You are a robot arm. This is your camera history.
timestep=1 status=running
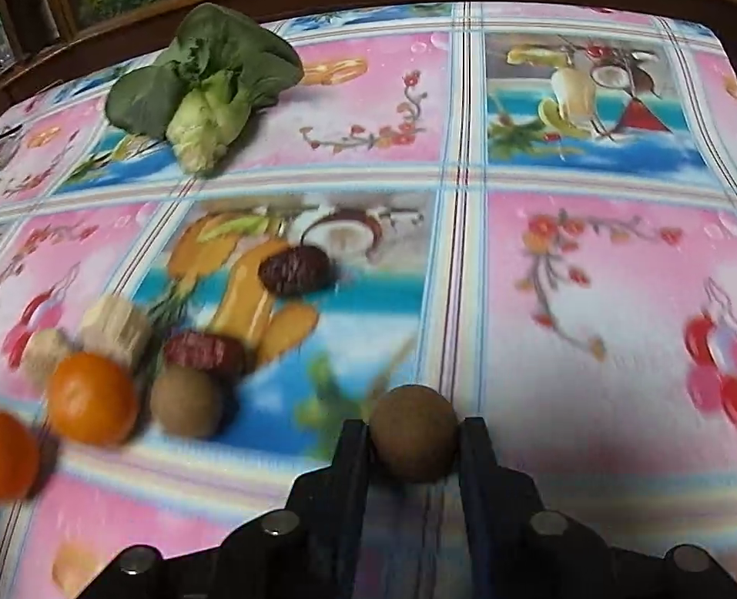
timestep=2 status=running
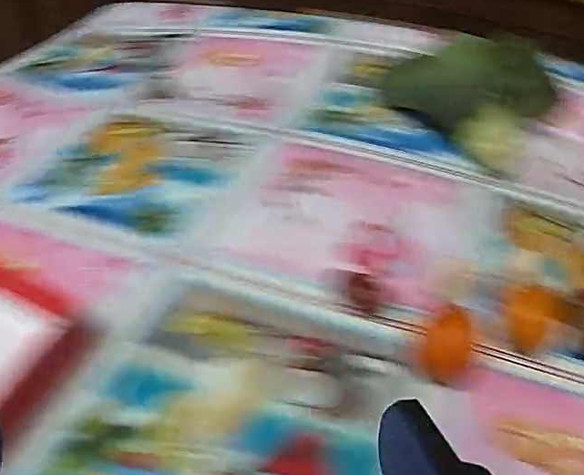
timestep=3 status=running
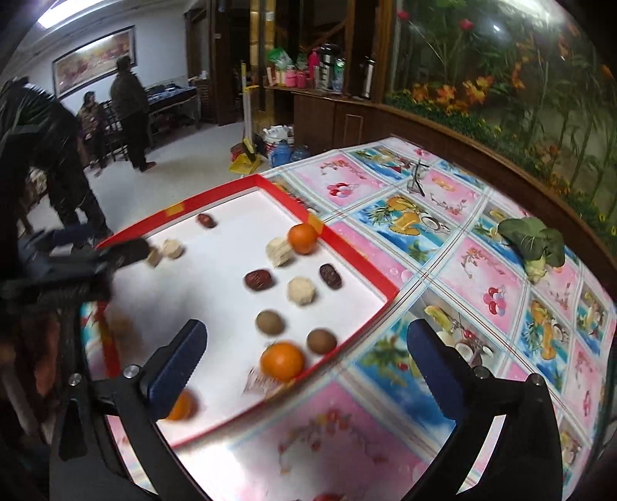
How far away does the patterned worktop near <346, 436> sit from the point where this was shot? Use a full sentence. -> Relative to the camera, the patterned worktop near <346, 436> sits at a depth of 13.4cm.
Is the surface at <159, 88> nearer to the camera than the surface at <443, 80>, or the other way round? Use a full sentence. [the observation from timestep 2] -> Comparing the surface at <443, 80> with the surface at <159, 88>, the nearer to the camera is the surface at <443, 80>.
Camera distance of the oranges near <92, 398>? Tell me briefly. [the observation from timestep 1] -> The oranges near <92, 398> sit 11.7cm from the camera.
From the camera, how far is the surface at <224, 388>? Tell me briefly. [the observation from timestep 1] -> The surface at <224, 388> is at a depth of 14.1cm.
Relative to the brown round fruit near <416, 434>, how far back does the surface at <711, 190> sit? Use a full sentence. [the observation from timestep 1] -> From the viewpoint, the surface at <711, 190> is farther than the brown round fruit near <416, 434> by approximately 7.2cm.
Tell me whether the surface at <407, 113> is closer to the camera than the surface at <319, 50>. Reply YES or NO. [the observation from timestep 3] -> YES
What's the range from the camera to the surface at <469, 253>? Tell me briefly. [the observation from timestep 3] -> The scene depth at the surface at <469, 253> is 27.1cm.
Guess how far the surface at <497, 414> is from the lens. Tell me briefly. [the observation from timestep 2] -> The surface at <497, 414> appears at a camera distance of 20.8cm.
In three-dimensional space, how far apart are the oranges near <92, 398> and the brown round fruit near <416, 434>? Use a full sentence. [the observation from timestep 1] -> distance from the oranges near <92, 398> to the brown round fruit near <416, 434> is roughly 9.1cm
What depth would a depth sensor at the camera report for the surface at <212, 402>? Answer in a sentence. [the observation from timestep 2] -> The camera's distance to the surface at <212, 402> comes out to 20.8cm.
